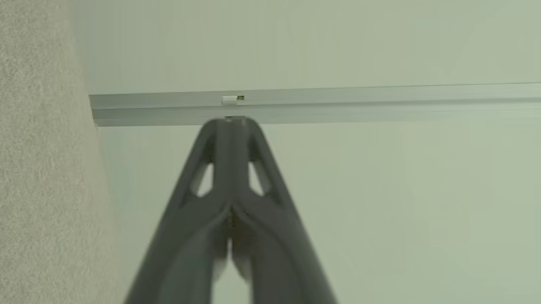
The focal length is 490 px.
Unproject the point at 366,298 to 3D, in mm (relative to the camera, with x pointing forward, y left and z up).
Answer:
(1050, -191, -295)

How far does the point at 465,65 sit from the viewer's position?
0.758 m

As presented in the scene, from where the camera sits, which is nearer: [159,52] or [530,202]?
[159,52]

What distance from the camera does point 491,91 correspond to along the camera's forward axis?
0.772 m

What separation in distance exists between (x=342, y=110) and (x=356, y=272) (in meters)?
0.374

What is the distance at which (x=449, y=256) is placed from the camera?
0.969 meters

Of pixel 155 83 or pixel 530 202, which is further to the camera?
pixel 530 202

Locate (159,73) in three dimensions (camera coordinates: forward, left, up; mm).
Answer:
(741, 171, 122)

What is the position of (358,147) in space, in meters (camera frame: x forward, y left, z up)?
(0.838, -0.144, 0.009)

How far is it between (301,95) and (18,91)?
1.814 feet

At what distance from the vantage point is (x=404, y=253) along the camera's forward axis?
3.135 ft

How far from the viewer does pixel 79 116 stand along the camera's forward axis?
37.6cm

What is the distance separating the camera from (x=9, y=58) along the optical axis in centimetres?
25.3

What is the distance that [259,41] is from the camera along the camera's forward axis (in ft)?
2.372

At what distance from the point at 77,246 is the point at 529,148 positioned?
0.742 meters

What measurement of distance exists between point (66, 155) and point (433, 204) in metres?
0.706

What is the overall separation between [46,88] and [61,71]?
3.3 centimetres

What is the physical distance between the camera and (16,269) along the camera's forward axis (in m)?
0.258

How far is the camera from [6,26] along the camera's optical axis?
0.249m

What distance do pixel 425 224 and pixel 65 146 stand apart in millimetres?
729
